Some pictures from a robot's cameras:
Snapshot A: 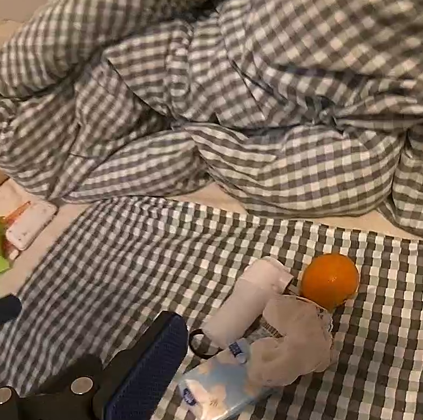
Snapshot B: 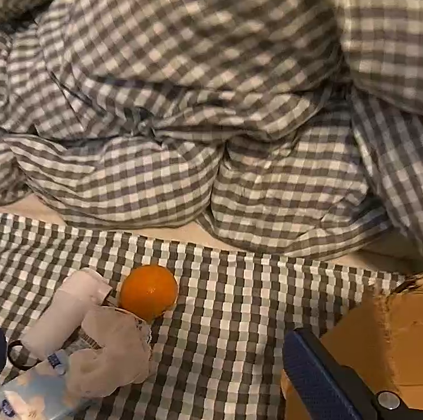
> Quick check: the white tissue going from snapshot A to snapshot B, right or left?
left
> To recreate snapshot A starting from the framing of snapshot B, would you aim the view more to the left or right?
left
